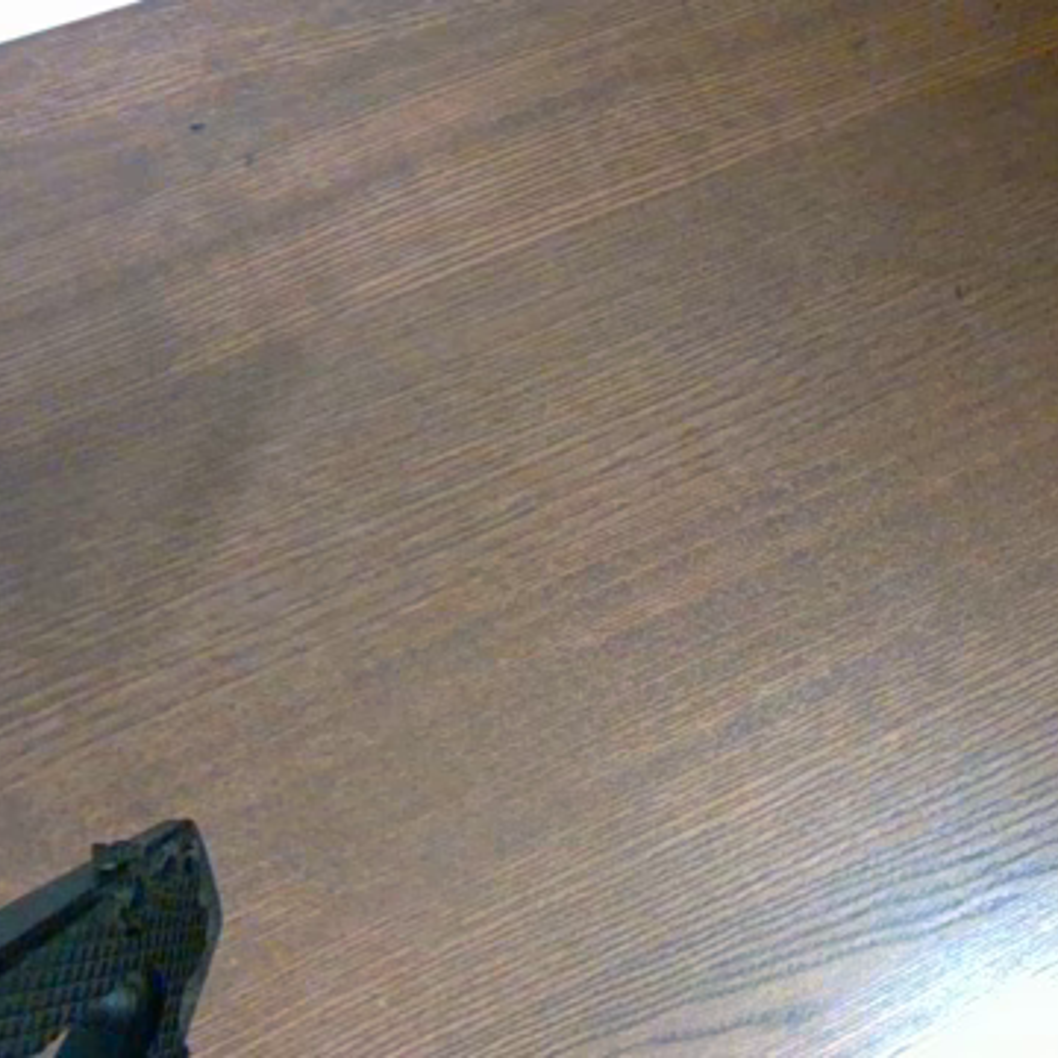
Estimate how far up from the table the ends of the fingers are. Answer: 8.5 inches
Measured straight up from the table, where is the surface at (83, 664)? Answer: 0.0 inches
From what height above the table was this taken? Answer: 12.4 inches
